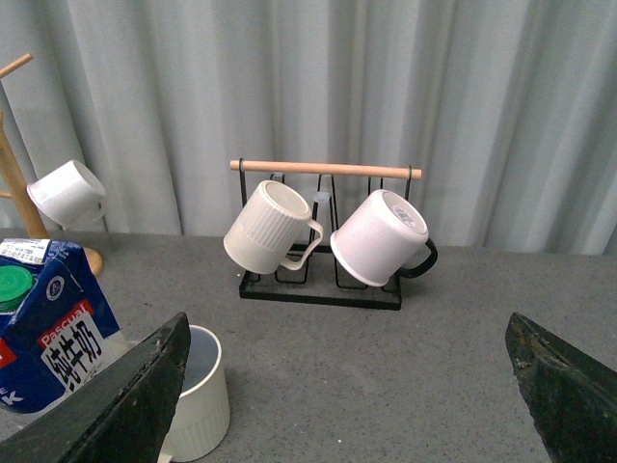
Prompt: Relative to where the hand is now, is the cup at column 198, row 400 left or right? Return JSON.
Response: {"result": "left"}

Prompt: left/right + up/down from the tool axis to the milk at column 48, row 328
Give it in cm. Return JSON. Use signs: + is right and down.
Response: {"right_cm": -15.7, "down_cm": 8.5}

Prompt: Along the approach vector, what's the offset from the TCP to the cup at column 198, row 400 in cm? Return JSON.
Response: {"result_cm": 12.2}

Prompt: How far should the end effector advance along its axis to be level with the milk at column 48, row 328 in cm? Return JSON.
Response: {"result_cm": 8.6}

